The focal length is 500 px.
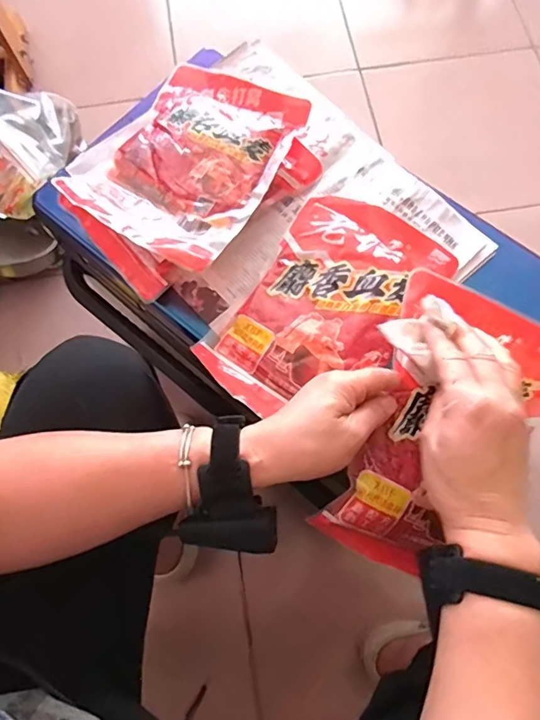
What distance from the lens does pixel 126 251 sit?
51.2 cm

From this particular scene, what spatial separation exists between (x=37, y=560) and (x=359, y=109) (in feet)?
3.461

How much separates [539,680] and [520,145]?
103.0 centimetres

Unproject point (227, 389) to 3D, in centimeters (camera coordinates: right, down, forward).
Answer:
(-3.9, 2.8, 46.7)

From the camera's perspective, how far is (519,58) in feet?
3.326

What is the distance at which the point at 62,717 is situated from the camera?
0.338 metres

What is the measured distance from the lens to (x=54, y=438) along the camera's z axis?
35.0cm

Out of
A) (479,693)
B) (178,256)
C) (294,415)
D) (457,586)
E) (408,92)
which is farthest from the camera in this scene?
(408,92)

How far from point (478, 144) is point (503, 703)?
1047 mm

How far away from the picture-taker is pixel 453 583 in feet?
1.026

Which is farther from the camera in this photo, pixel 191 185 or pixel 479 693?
pixel 191 185

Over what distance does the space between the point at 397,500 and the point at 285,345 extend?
0.171 metres

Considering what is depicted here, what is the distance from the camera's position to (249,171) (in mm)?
507

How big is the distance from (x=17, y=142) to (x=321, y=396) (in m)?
0.889

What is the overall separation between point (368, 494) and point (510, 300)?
275 mm

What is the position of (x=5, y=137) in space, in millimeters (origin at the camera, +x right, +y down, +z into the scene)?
(-491, -413, 933)

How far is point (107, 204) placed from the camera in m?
0.491

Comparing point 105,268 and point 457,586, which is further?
point 105,268

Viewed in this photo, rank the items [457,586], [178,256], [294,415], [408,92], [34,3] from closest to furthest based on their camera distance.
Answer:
[457,586]
[294,415]
[178,256]
[408,92]
[34,3]

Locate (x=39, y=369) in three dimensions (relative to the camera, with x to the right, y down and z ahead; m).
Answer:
(-0.188, 0.007, 0.408)

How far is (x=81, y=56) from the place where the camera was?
1.328m

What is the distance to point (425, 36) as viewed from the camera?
1778 millimetres

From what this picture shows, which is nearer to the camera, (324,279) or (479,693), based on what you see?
(479,693)
